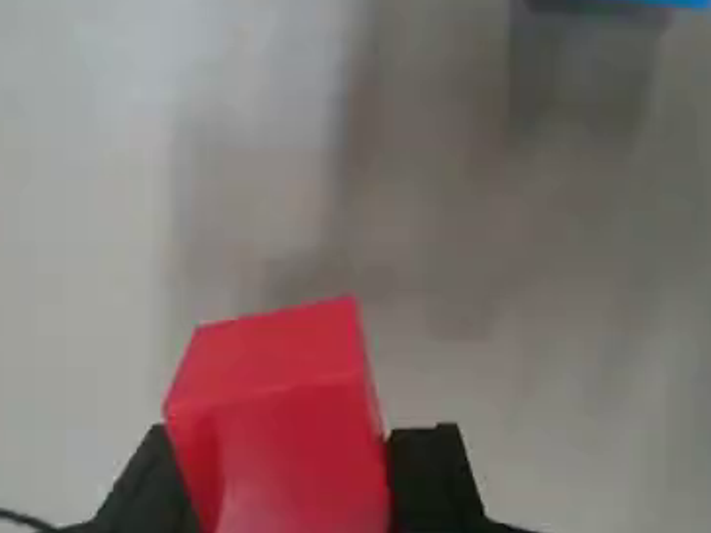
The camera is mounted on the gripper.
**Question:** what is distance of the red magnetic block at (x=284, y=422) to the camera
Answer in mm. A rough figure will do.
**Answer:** 121

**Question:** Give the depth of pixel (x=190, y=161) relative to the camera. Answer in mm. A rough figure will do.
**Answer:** 200

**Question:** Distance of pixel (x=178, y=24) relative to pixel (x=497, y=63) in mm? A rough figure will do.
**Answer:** 81

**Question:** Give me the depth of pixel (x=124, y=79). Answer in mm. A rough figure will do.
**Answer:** 192

